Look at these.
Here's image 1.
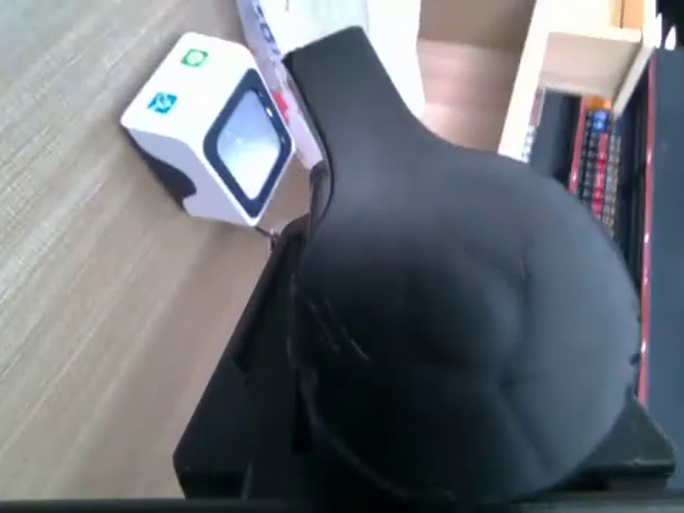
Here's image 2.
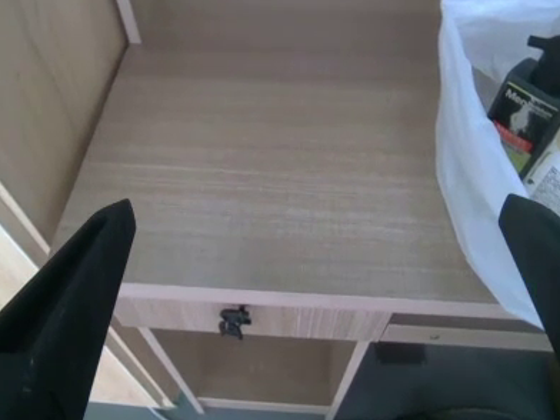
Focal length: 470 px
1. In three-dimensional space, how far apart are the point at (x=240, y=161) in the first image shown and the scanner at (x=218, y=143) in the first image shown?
3.0 centimeters
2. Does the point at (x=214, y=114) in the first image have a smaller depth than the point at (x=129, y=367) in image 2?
yes
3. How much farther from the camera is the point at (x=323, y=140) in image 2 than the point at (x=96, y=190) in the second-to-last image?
20.2 centimeters
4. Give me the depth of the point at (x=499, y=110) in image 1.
79.0 centimeters
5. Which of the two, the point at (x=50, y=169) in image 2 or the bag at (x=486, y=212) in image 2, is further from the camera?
the point at (x=50, y=169) in image 2
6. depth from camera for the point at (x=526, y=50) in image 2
51.0 centimeters
